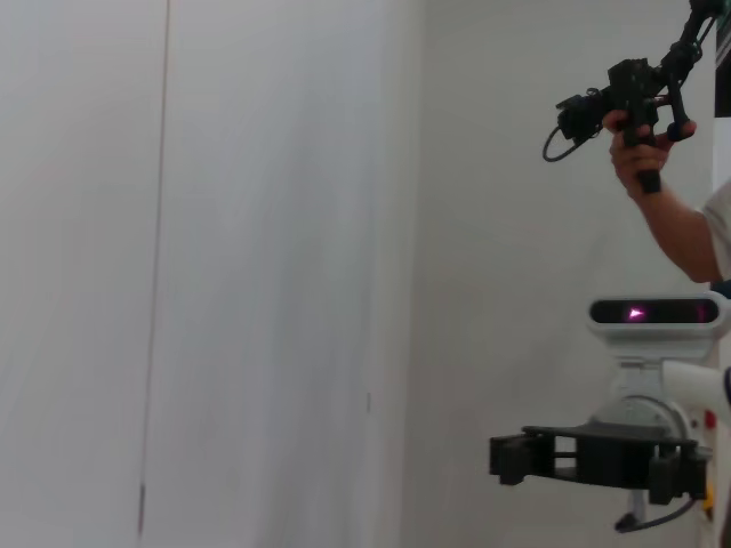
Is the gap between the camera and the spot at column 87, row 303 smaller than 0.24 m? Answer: no
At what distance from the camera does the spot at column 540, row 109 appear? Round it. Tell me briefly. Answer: In this image, the depth of the spot at column 540, row 109 is roughly 1.52 m.
